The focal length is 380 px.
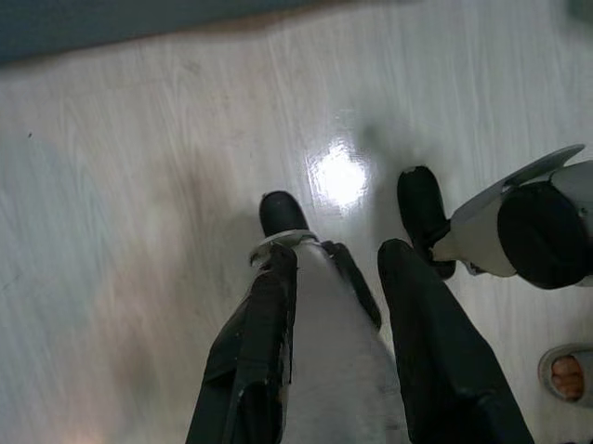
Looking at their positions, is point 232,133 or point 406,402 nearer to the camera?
point 406,402

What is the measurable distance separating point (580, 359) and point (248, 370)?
78.6 centimetres

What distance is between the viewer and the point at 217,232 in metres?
0.586

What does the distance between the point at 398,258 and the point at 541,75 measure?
657 mm

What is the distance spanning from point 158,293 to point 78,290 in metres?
0.121

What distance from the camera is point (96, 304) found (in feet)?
1.901

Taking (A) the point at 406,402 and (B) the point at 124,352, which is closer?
(A) the point at 406,402

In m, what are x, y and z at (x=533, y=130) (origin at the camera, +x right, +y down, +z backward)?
(0.378, -0.146, -0.589)

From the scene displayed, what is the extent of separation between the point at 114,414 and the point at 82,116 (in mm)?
466

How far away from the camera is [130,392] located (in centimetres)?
59.3

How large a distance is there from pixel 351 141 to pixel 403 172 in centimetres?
9.4

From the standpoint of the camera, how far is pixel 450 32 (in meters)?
0.568

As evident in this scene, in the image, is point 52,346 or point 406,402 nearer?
point 406,402

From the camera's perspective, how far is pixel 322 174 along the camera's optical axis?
587 millimetres

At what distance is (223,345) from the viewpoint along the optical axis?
7.0 cm

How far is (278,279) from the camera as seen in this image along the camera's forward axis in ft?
0.282

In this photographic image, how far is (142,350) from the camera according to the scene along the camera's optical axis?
589mm

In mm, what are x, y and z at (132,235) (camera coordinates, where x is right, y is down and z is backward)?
(-251, 21, -574)

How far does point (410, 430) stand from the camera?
75 mm

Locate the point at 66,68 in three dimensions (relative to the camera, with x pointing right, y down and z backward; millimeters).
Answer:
(-335, -224, -544)

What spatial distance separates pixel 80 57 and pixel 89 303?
368 millimetres
